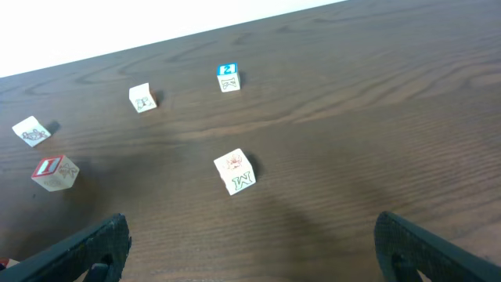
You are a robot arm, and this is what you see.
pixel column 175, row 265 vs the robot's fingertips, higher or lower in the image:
Lower.
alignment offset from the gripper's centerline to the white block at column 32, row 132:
Left: 0.32 meters / down: 0.07 meters.
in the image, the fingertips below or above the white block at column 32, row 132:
Below.
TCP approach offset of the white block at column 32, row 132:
0.27 meters.
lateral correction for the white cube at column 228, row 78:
Left.
